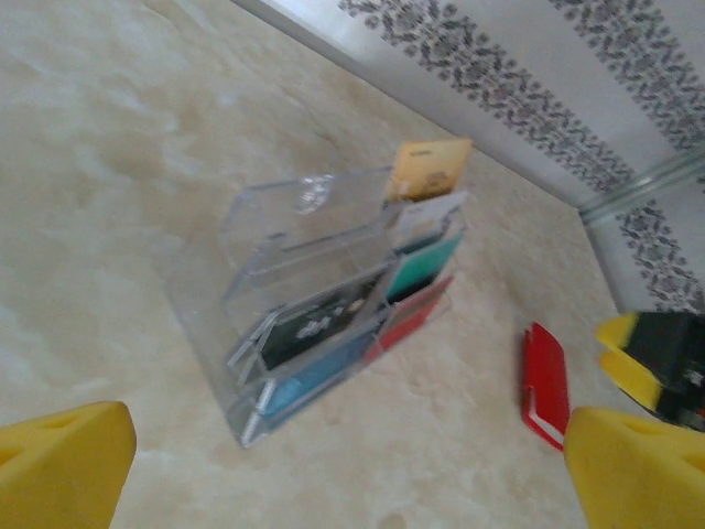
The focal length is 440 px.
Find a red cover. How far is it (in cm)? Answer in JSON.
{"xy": [544, 407], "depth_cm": 40.3}
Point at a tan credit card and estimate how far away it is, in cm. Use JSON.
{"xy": [430, 165], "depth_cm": 27.3}
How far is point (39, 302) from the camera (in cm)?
19.6
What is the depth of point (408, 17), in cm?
45.0
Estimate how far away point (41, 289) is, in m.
0.198
